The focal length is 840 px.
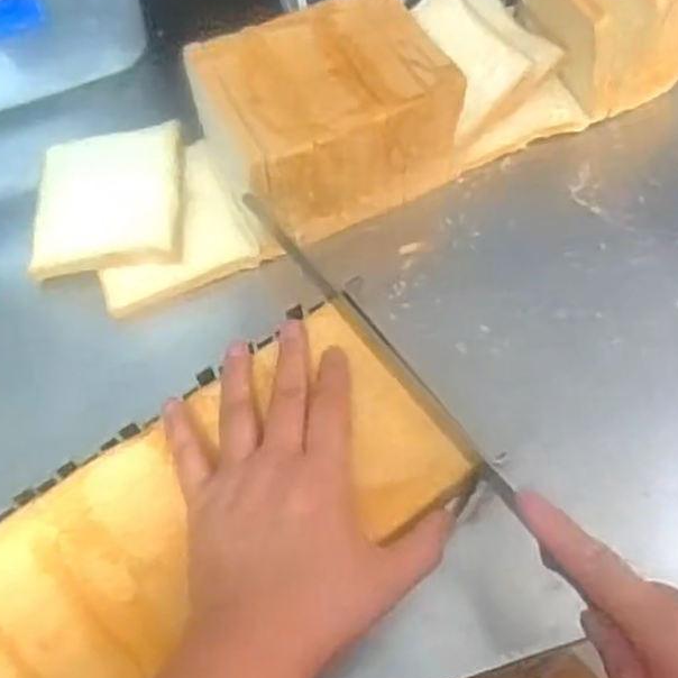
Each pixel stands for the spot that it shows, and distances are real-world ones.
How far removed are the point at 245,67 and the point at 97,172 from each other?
0.148 metres

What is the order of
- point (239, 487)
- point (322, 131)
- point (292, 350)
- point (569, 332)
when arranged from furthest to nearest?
1. point (569, 332)
2. point (322, 131)
3. point (292, 350)
4. point (239, 487)

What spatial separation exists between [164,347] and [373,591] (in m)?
0.269

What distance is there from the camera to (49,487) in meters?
0.429

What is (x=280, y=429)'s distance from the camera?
0.414m

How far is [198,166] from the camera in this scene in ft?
2.053

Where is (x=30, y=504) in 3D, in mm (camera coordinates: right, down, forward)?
(-153, 81, 423)

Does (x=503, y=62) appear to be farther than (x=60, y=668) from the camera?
Yes

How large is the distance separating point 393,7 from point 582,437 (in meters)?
0.317

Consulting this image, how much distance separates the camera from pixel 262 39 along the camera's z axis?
0.557 m

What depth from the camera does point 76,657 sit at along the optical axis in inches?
15.70

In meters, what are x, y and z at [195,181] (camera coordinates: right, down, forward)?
(-0.107, -0.118, 0.621)

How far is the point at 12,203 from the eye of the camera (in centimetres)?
68.1

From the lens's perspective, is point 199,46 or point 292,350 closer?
point 292,350

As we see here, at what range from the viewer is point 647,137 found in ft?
2.146

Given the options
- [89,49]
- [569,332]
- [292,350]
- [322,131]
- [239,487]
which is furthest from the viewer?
[89,49]

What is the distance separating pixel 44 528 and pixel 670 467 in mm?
375

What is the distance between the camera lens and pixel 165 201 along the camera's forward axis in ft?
1.992

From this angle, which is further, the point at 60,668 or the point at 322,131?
the point at 322,131

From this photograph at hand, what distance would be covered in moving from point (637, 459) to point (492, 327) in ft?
0.415

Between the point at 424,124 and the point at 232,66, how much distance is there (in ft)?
0.439

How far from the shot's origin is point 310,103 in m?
0.536

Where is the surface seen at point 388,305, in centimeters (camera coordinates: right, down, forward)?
(3.5, -2.4, 59.9)
